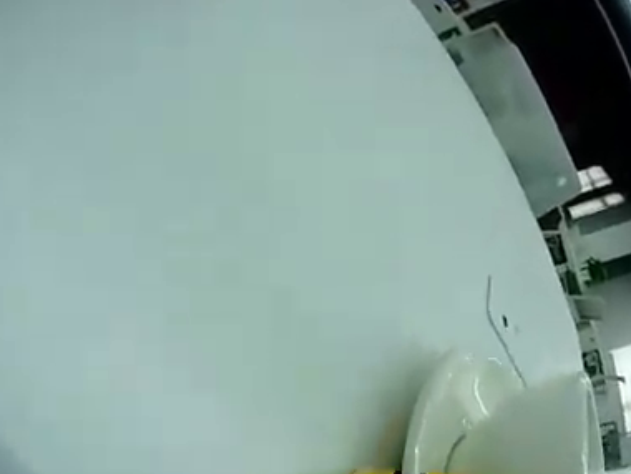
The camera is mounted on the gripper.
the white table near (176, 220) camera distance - 9.2 centimetres.
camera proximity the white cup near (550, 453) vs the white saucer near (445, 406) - The white cup.
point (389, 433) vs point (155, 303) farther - Point (389, 433).
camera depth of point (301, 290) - 11.5 centimetres.
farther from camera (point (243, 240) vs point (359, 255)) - Point (359, 255).
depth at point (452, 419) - 11.8 centimetres.
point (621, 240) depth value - 411.5 centimetres.
